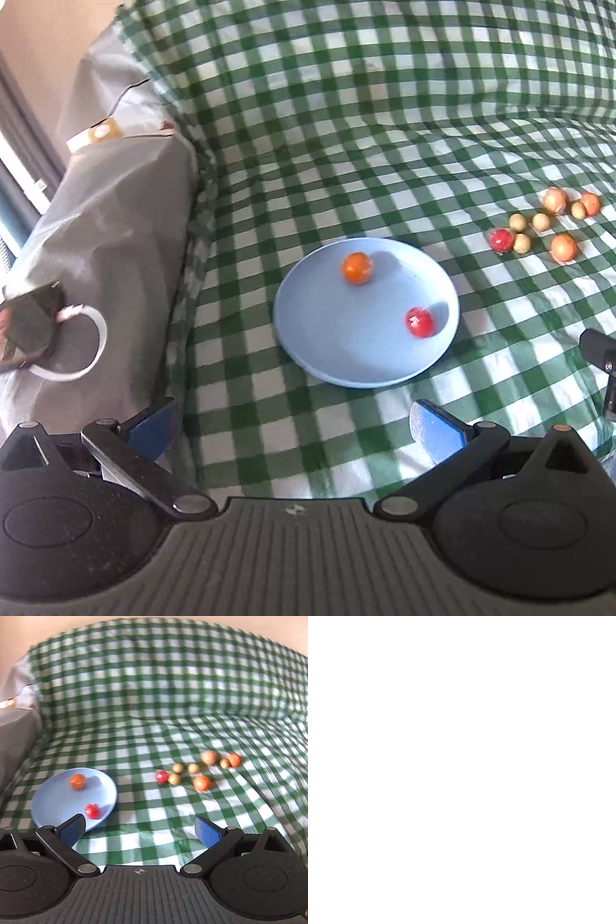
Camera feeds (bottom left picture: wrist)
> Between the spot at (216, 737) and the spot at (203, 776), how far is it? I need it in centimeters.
approx. 22.7 centimeters
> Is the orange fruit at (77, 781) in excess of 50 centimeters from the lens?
no
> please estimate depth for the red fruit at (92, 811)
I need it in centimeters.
approx. 33.2 centimeters
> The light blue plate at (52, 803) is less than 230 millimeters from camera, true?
no
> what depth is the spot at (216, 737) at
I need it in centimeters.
approx. 57.9 centimeters
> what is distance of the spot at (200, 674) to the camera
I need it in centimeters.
approx. 62.6 centimeters
